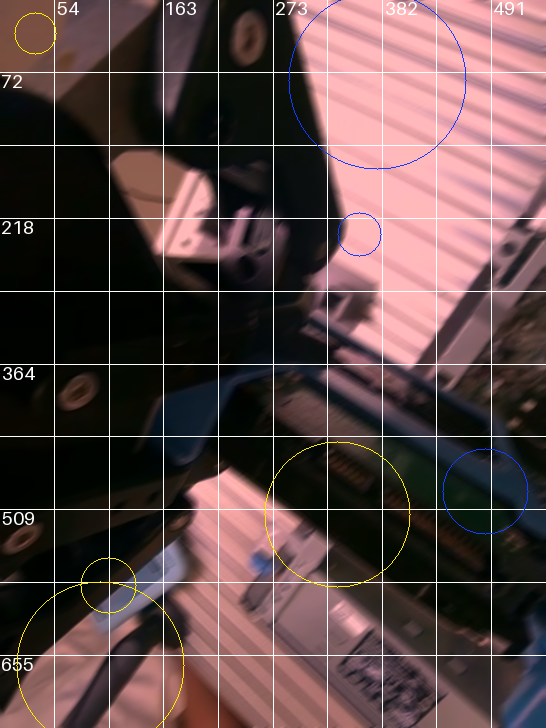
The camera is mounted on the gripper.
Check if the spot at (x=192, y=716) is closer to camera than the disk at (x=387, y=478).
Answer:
Nope.
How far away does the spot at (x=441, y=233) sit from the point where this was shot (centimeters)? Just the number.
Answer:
45
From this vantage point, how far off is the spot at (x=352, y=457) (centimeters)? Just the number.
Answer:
12
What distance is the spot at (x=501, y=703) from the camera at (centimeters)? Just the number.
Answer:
33
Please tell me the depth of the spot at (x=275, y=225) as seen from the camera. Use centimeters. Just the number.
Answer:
11
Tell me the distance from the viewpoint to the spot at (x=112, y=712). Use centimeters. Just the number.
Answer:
66
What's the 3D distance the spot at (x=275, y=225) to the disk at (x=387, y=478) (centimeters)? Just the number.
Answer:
7
